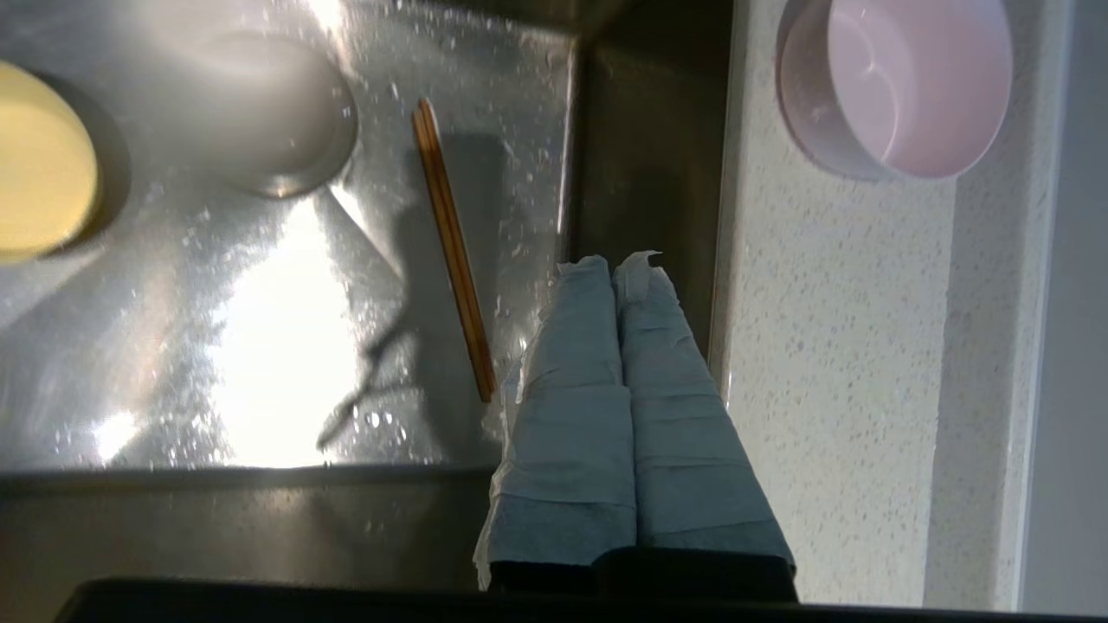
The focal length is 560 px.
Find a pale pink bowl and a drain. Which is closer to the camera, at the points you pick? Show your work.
Pale pink bowl: at (894, 63), depth: about 30.4 cm
Drain: at (271, 118), depth: about 40.1 cm
Depths: 30.4 < 40.1
Answer: pale pink bowl
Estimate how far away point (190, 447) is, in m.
0.396
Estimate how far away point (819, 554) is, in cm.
30.7
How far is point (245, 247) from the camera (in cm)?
40.4
